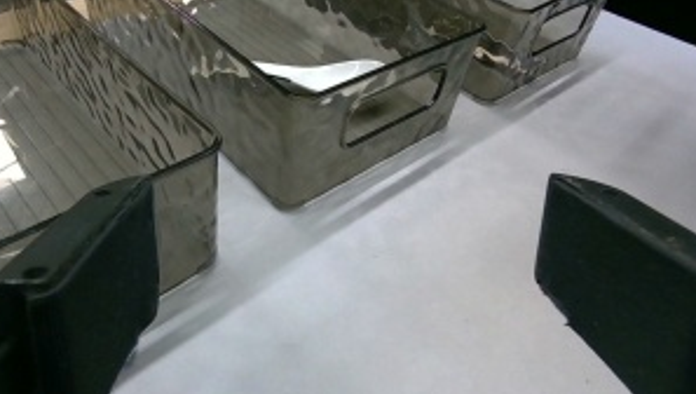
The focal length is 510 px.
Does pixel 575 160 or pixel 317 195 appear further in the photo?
pixel 575 160

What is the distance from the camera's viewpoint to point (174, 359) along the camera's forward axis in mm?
212

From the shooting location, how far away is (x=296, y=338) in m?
0.228

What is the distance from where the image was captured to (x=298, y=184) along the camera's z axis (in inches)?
10.56

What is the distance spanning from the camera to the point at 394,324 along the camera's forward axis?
9.52 inches

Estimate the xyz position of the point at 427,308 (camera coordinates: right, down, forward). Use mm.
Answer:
(38, 53, 251)

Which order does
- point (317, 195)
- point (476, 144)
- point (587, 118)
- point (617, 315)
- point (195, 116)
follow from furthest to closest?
point (587, 118) → point (476, 144) → point (317, 195) → point (195, 116) → point (617, 315)

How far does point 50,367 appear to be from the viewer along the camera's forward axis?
0.063m

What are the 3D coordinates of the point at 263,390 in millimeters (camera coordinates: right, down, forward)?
(-35, 79, 210)

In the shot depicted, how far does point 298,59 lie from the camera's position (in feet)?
1.296

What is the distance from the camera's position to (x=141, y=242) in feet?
0.283

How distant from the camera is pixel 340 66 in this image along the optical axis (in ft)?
1.206

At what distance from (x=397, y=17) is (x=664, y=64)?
0.290m

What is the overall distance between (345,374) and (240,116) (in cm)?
13.9

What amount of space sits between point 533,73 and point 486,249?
191 millimetres

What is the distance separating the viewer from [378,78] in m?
0.254

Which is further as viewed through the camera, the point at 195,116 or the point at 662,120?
the point at 662,120

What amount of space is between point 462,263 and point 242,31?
26.6cm

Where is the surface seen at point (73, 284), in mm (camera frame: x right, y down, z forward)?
(-36, 11, 64)

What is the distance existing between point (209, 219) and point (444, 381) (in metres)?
0.123

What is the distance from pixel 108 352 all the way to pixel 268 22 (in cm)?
40.0

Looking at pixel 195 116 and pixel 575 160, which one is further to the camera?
pixel 575 160

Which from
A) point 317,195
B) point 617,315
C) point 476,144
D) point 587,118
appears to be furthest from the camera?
point 587,118
